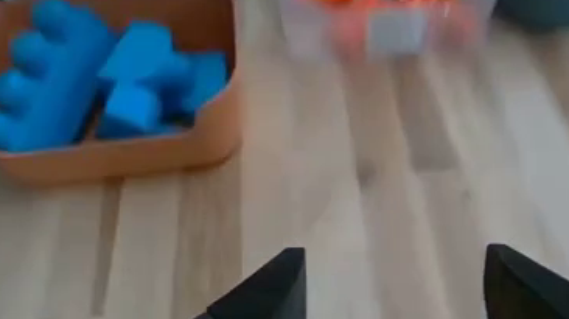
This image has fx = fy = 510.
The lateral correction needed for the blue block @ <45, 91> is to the left.
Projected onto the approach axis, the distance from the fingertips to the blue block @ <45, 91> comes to 26.5 cm.
